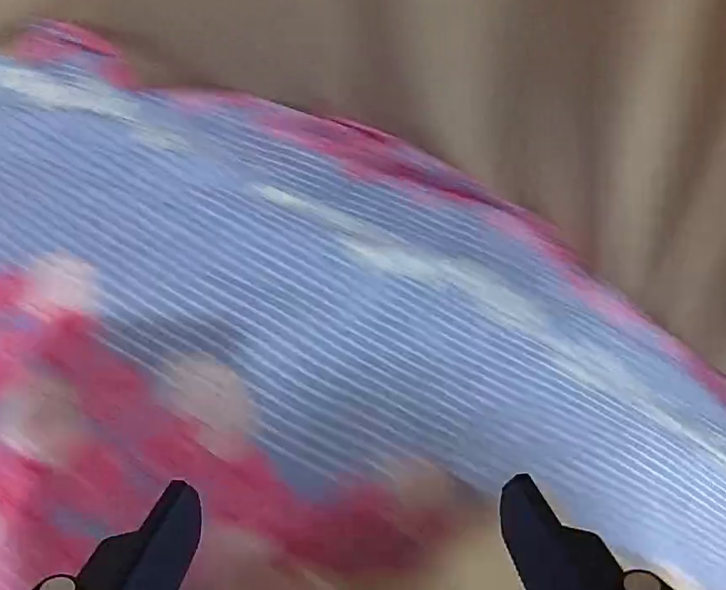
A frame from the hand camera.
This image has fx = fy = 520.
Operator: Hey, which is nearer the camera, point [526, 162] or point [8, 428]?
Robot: Point [8, 428] is closer.
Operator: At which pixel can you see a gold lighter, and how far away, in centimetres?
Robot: I don't see a gold lighter.
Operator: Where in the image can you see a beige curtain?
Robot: [518, 12]
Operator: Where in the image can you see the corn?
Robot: I'd need a view that shows the corn, and this one doesn't.
